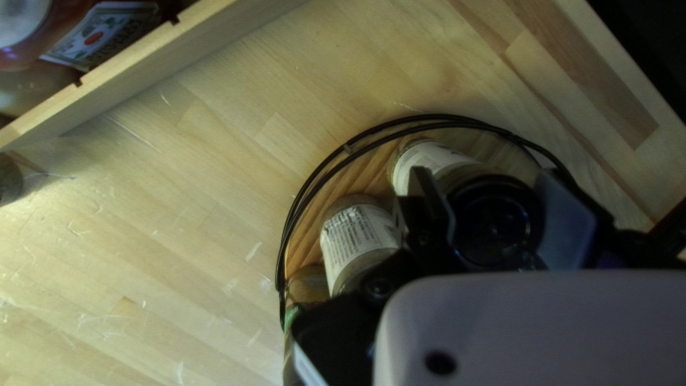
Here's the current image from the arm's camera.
Given 20 cm, is the surface at (452,46) nearer the camera than that?
A. No
B. Yes
A
The black-capped jar at (492,222) and the surface at (484,58): how much farther off is the second one?
A. 6.7 cm
B. 12.4 cm
B
dist the black-capped jar at (492,222) to the surface at (527,330)?
A. 9.8 cm
B. 33.2 cm
C. 18.0 cm
D. 61.2 cm
A
i need the depth for the surface at (527,330)
A. 46.2 cm
B. 6.9 cm
C. 24.5 cm
D. 13.0 cm
B
What's the z-distance of the surface at (497,23) from the camera?
A. 58.0 cm
B. 27.8 cm
C. 40.2 cm
B
Tell me how far into the scene the surface at (310,208) sits, measured from the camera.
A. 27.3 cm
B. 12.1 cm
C. 18.2 cm
A
depth of the surface at (210,285)
A. 14.7 cm
B. 31.1 cm
B
I want to know how far the surface at (431,84) is from the camera.
A. 16.5 cm
B. 49.2 cm
C. 28.5 cm
C
